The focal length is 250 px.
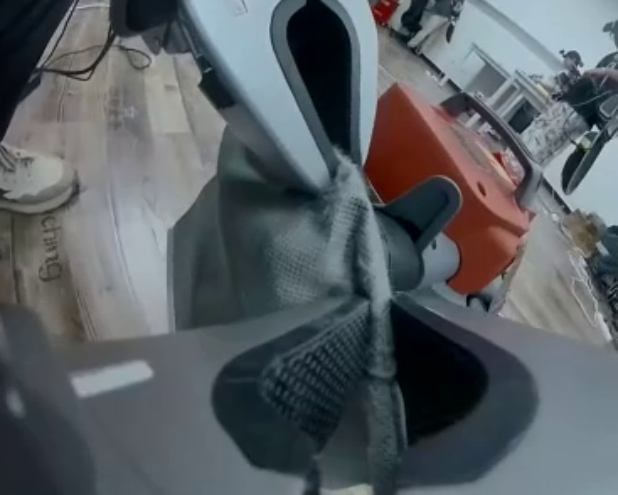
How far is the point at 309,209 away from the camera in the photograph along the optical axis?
0.12 meters

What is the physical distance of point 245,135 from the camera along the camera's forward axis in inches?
3.79

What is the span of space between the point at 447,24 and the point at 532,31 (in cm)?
130.4

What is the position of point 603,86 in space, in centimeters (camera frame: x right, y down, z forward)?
(163.0, -80.8, 59.9)

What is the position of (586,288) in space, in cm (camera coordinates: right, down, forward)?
(234.9, 57.8, 146.3)

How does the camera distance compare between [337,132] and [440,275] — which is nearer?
[337,132]

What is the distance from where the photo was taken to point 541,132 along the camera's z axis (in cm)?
99.1

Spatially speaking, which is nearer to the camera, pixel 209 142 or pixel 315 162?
pixel 315 162

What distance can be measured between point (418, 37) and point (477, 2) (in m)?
1.09

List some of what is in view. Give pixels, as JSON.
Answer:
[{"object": "bag", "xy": [285, 241]}]

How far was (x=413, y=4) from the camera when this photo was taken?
2.38 metres

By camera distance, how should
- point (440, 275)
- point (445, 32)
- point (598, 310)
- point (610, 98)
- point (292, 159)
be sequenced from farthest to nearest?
point (445, 32) > point (598, 310) > point (610, 98) > point (440, 275) > point (292, 159)

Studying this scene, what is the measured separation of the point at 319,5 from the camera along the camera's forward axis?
0.08 meters

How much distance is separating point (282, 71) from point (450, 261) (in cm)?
16.5

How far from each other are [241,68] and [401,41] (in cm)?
431.1

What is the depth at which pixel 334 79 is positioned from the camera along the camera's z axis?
0.11m

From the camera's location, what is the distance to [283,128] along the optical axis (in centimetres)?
9.1

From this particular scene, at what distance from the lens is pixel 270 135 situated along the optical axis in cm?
9.0
